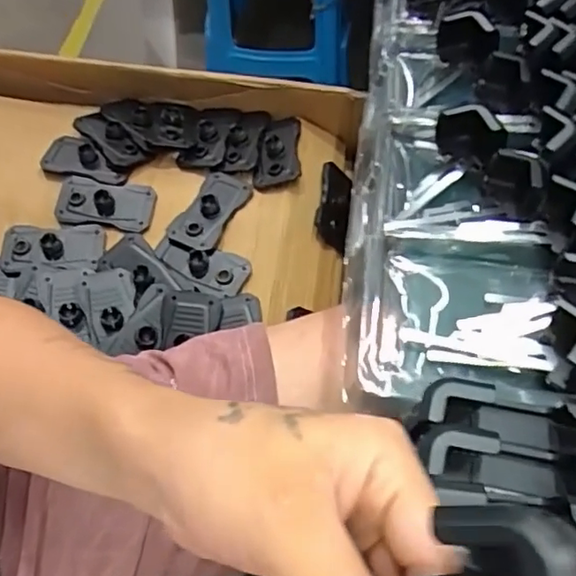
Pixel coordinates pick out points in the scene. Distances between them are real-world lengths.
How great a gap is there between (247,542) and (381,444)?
5.1cm

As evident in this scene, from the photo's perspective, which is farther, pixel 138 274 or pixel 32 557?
pixel 138 274

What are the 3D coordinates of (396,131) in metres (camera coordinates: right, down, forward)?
(0.077, -0.112, 0.410)

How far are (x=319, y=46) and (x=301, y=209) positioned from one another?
2.963 ft

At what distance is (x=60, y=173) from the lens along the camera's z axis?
696 mm

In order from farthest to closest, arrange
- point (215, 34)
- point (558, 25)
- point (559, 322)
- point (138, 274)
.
point (215, 34)
point (138, 274)
point (558, 25)
point (559, 322)

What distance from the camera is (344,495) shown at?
0.175 meters

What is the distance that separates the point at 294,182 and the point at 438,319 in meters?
0.365

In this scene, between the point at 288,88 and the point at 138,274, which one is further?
the point at 288,88

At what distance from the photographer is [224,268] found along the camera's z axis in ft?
2.076

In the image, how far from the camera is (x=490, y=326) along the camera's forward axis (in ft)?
1.095

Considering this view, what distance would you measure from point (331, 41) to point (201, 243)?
38.54 inches

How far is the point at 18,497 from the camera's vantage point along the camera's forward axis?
0.392 meters

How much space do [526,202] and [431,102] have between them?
0.356 ft

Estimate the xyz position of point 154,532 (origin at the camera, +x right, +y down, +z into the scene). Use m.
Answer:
(-0.097, 0.177, 0.417)

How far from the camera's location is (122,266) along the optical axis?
61.9cm

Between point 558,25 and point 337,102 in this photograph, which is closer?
point 558,25

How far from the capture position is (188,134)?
2.362 ft

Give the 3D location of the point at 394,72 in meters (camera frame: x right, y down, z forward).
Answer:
(0.088, -0.178, 0.477)

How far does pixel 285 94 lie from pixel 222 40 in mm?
851

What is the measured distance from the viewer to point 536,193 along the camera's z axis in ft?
1.169

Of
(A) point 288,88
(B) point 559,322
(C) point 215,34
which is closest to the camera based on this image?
(B) point 559,322

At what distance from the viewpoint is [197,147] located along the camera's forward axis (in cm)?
70.9
